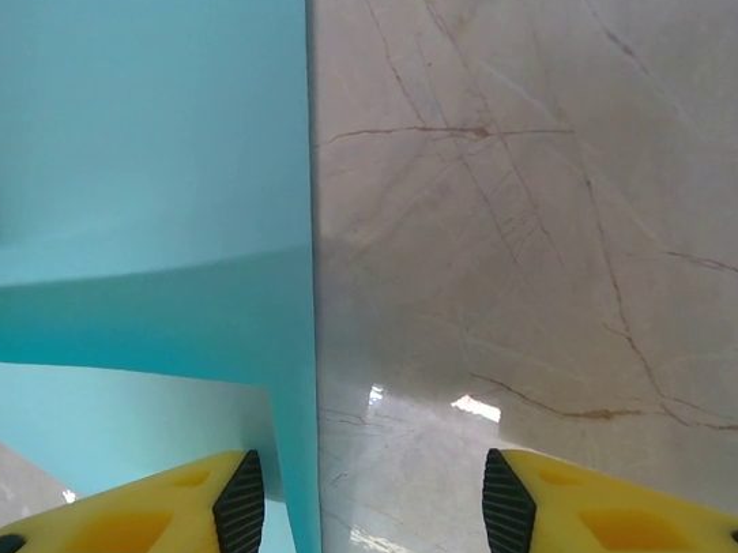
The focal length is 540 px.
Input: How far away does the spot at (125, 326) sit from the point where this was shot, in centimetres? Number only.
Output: 12.8
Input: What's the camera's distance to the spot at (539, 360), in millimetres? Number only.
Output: 96
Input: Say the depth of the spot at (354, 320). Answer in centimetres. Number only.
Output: 10.7
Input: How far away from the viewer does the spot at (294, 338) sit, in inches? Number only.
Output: 4.4
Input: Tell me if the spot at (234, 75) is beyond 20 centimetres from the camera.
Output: no
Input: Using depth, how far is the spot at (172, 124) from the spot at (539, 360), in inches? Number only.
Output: 3.3
